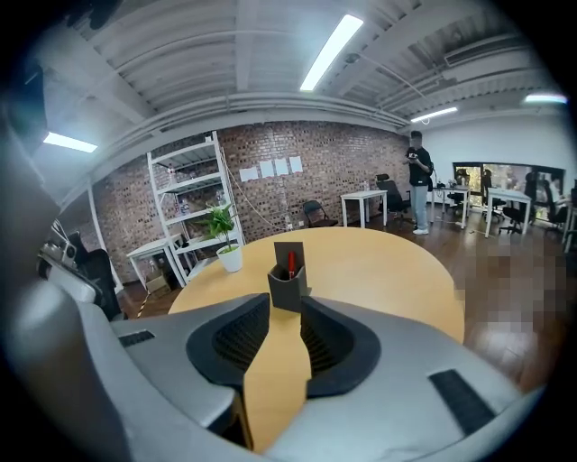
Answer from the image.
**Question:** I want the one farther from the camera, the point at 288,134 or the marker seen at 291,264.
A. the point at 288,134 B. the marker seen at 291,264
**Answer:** A

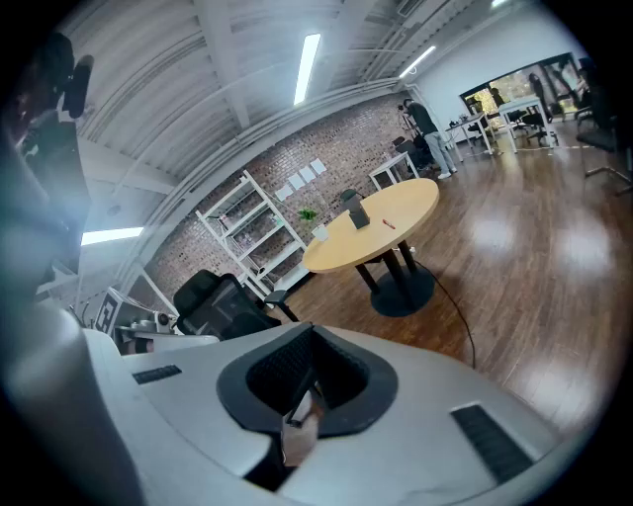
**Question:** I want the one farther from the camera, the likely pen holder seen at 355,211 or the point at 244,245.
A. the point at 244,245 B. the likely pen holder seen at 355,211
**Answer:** A

